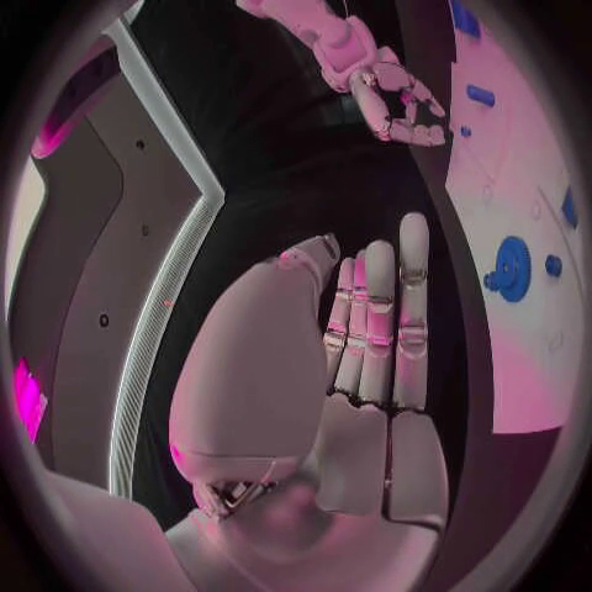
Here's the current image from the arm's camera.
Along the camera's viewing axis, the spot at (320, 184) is 79 cm out.
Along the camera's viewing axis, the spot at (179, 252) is 112 cm out.
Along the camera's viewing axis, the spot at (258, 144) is 96 cm out.
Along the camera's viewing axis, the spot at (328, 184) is 76 cm out.
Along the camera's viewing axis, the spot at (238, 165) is 116 cm out.
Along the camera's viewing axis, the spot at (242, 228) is 101 cm out.
